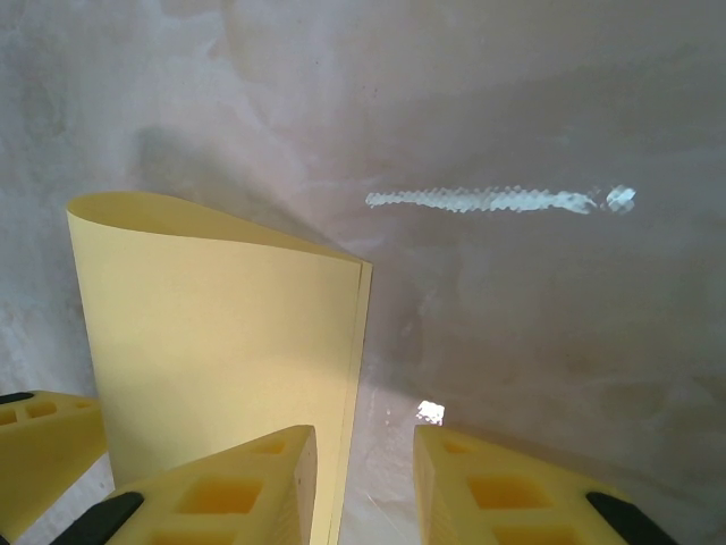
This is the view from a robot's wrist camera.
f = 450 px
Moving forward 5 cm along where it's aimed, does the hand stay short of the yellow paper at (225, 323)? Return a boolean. False
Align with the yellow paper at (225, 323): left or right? left
